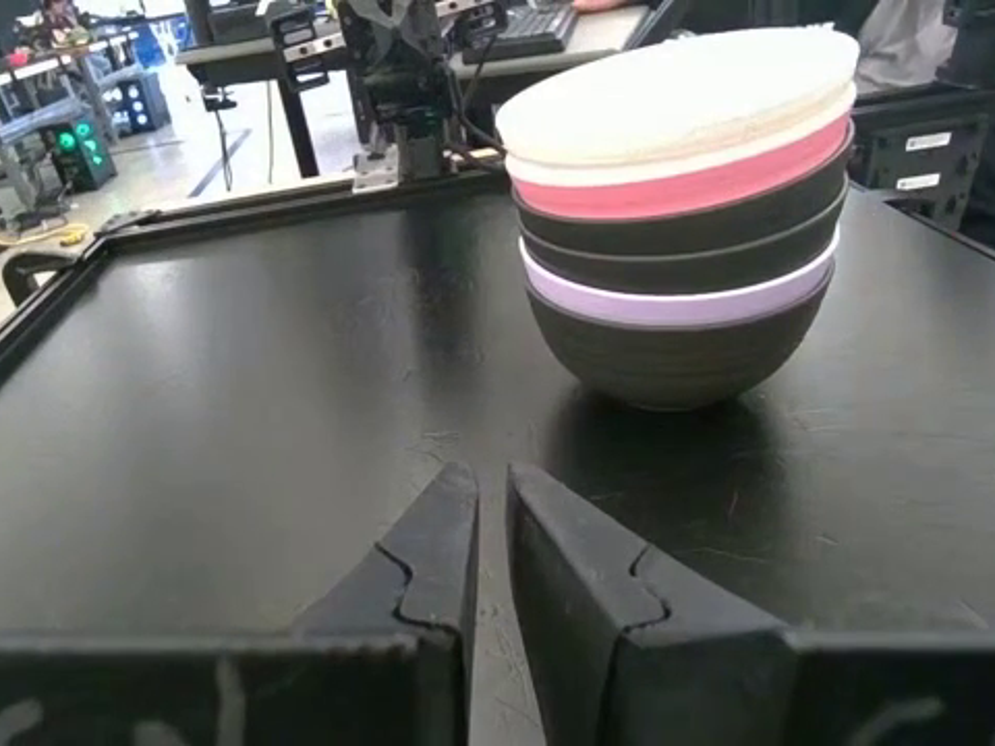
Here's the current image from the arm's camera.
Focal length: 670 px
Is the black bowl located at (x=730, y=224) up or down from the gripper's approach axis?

up

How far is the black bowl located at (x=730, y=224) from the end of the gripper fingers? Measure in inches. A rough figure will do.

8 inches

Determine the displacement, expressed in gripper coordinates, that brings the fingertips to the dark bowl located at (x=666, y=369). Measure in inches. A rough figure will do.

right 4 inches, then down 2 inches, then forward 8 inches

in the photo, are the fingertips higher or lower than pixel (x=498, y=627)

higher

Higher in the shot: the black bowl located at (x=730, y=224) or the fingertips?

the black bowl located at (x=730, y=224)

